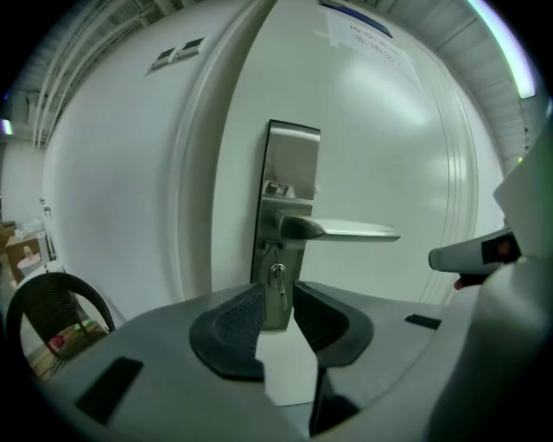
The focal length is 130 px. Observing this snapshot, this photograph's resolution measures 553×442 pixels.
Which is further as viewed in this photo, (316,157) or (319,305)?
(316,157)

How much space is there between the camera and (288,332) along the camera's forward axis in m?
0.192

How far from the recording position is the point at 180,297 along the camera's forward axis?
23.6cm

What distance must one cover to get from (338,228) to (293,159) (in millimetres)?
97

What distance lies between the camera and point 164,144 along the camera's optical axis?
0.686 feet

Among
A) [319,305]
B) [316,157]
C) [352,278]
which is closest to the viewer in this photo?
[319,305]

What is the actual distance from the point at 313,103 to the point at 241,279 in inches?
10.77

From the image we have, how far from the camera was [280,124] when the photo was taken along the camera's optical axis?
0.472 ft

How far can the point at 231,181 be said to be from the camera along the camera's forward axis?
15.4 cm

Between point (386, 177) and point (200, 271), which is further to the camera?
point (200, 271)

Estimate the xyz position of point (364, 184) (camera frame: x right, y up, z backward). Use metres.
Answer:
(0.130, 0.053, -0.169)

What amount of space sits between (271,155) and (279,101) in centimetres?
9.0

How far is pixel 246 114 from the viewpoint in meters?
0.144

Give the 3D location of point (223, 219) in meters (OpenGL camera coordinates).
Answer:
(-0.069, 0.000, -0.160)

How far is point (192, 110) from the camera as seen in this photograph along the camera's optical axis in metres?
0.191

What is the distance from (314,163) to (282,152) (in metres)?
0.043

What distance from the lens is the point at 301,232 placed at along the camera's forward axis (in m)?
0.105

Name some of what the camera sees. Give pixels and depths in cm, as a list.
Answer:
- key [282,292]: 16.4 cm
